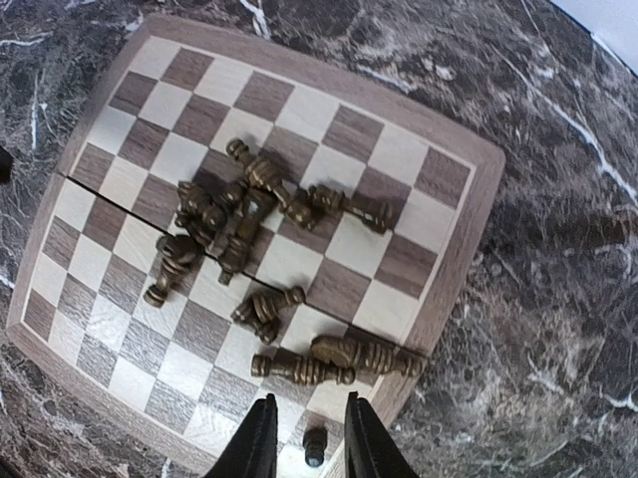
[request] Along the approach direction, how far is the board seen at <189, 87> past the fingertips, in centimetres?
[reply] 16.5
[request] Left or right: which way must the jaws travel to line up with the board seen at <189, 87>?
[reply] left
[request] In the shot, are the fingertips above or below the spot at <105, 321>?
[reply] below
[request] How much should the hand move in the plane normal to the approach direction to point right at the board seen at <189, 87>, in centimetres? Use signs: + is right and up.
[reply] -8.0, 9.2
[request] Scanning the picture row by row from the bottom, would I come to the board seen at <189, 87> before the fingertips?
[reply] no
